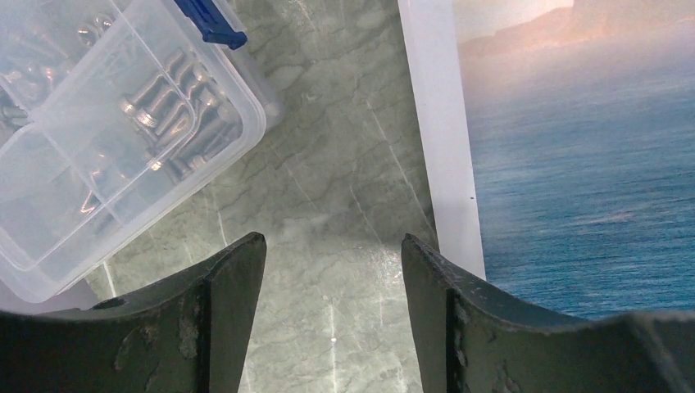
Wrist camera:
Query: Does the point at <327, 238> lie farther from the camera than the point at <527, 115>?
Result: Yes.
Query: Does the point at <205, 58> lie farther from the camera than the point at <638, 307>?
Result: No.
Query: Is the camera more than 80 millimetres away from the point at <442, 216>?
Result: Yes.
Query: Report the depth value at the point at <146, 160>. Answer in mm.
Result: 143 millimetres.
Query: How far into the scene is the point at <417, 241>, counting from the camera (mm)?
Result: 132 millimetres.
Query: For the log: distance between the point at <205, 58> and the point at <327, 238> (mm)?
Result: 89 millimetres.
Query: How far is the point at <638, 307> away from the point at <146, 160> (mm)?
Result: 208 millimetres.
